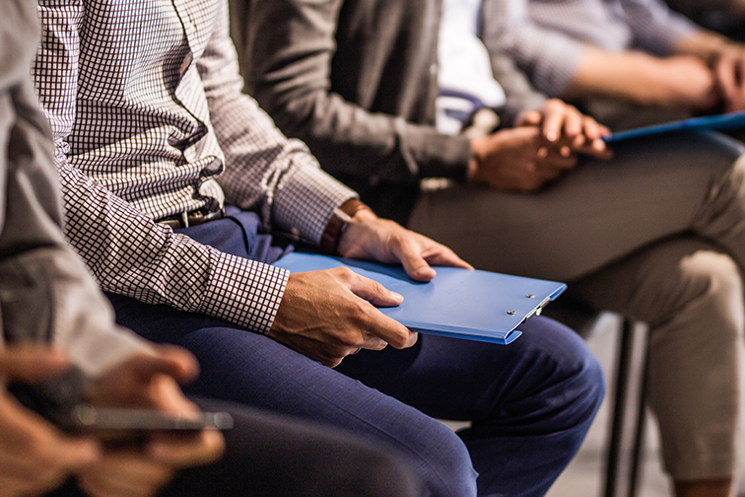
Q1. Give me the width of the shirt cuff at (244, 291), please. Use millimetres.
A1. 72

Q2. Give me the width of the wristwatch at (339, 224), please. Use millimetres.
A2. 23

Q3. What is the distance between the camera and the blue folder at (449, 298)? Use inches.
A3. 36.4

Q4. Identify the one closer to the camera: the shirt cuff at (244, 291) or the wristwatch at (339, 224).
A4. shirt cuff

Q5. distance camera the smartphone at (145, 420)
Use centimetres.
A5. 61.4

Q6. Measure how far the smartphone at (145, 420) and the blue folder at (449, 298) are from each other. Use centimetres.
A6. 39.5

